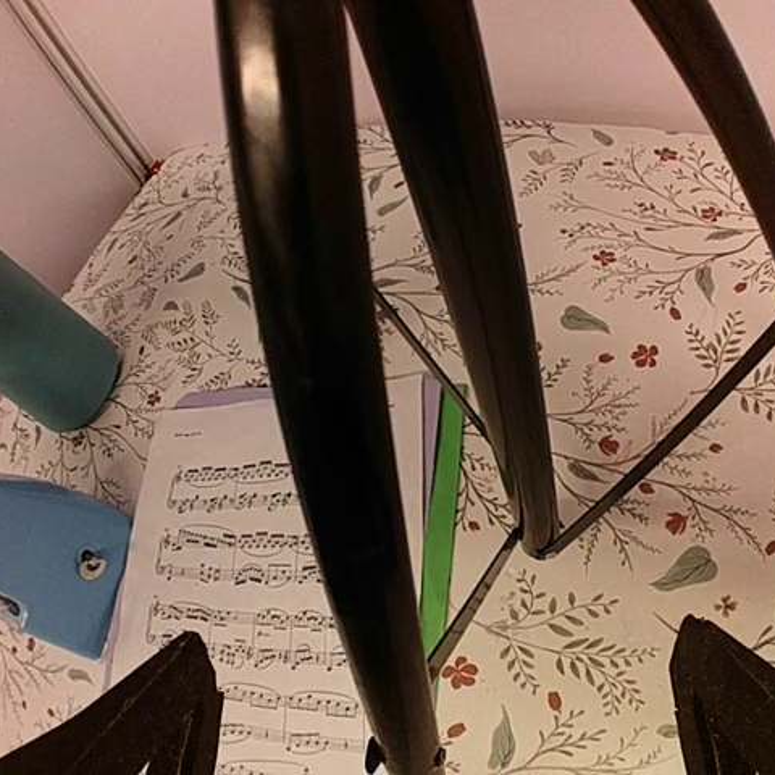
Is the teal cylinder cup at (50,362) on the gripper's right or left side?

Left, as far as I can tell.

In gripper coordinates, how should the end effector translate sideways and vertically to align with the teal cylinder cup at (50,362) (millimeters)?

It's 306 millimeters left and 50 millimeters down.

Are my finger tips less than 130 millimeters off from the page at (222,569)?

nope

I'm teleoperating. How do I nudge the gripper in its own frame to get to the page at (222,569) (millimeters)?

Move the gripper 131 millimeters left, 142 millimeters down and 165 millimeters forward.

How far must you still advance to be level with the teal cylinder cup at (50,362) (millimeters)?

Estimated 272 millimeters.

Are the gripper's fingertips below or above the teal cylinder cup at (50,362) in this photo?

The gripper's fingertips appear below the teal cylinder cup at (50,362) in the photo.

